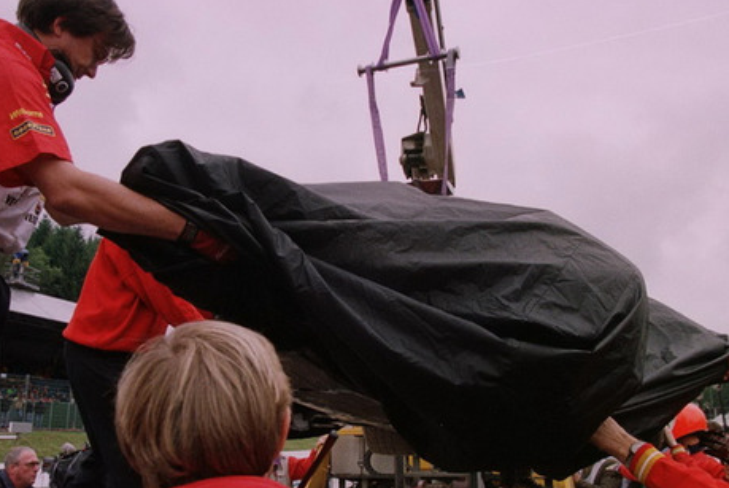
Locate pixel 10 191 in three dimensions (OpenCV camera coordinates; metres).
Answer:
(-0.85, -0.12, 1.87)

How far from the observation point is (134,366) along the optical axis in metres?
1.20

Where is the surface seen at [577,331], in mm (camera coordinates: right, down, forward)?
(526, 216, 1816)

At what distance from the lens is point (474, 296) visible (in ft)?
6.13

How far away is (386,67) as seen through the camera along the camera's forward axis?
15.6 feet

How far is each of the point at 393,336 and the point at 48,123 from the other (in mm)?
903

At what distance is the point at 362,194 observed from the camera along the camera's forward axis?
2211mm

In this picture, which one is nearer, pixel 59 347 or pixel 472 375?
pixel 472 375

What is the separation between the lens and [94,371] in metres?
2.32

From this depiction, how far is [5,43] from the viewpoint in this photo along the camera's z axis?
1915 millimetres

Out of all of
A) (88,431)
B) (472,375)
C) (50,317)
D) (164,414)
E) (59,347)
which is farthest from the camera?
(59,347)

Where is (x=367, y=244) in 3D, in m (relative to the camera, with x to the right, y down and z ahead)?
(0.01, 0.00, 1.87)

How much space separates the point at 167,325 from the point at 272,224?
2.59 feet

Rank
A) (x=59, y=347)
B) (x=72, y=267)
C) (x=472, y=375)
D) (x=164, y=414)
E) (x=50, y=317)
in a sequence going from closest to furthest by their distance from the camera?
(x=164, y=414) → (x=472, y=375) → (x=50, y=317) → (x=59, y=347) → (x=72, y=267)

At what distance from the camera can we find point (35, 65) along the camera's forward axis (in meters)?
1.98

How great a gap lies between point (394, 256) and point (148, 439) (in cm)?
87

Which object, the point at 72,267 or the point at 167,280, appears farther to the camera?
the point at 72,267

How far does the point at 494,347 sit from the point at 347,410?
1.20 metres

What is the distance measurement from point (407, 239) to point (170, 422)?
0.95 metres

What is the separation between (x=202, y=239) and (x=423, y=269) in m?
0.54

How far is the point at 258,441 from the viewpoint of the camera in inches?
43.4

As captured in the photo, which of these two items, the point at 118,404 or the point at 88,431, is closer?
the point at 118,404

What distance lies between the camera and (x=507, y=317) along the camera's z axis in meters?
1.81
